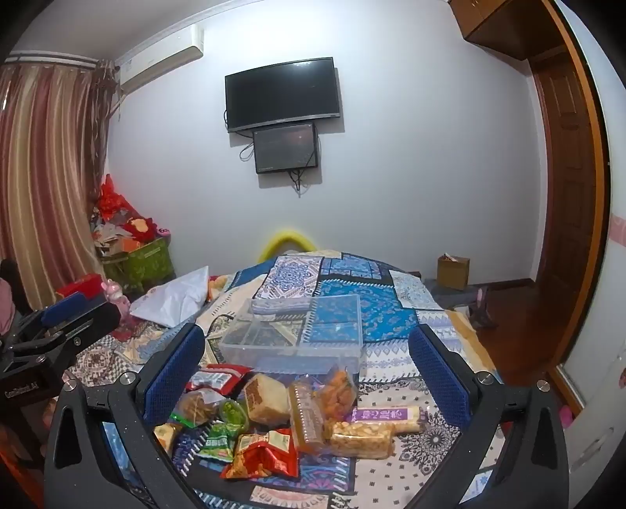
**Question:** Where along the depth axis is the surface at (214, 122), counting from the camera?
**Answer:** 1.41 m

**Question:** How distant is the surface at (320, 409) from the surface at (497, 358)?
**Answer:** 1.29 m

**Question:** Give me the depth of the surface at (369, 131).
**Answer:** 1.33 m

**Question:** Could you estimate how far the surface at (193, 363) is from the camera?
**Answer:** 0.09 m

